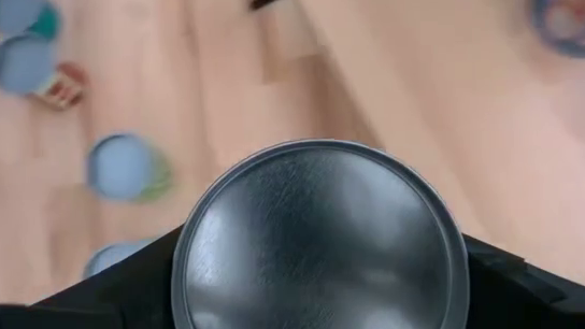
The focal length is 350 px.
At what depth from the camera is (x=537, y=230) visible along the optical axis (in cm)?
23.0

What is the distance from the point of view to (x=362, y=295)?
8.2 cm

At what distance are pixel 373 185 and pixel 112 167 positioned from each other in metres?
0.30

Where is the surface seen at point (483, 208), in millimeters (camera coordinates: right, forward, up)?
(124, 230, -29)

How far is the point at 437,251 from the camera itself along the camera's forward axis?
0.08 m

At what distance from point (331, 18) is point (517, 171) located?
6.37 inches

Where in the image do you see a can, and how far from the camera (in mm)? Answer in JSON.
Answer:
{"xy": [322, 261], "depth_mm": 82}

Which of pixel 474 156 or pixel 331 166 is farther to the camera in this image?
pixel 474 156

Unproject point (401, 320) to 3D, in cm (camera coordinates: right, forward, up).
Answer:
(2.6, 8.2, -3.7)

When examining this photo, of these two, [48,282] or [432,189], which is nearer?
[432,189]

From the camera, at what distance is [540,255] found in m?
0.23

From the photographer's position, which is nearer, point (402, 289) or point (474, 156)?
point (402, 289)

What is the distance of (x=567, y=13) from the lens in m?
0.22

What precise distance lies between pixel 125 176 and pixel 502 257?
314mm

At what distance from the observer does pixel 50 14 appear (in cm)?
37.5

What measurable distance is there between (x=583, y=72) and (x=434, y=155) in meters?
0.12

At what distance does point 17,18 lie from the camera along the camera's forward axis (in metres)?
0.36

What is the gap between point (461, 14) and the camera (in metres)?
0.25
